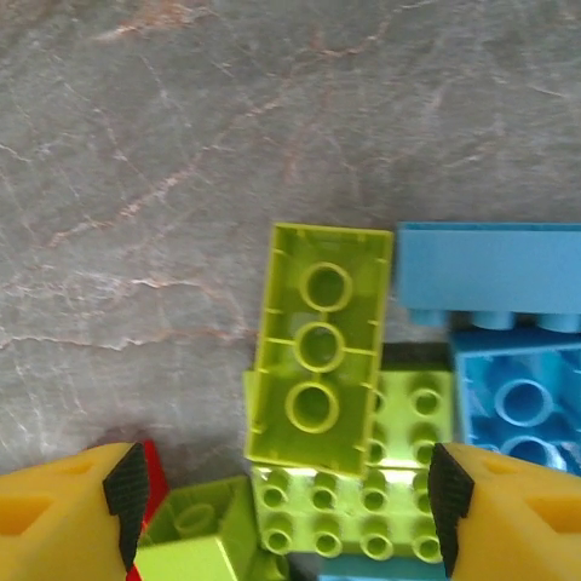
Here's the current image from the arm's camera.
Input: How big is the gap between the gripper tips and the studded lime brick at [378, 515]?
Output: 7.4cm.
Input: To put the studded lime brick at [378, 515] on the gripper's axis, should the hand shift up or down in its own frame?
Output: Down.
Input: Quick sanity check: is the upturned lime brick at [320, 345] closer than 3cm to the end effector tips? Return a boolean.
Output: False
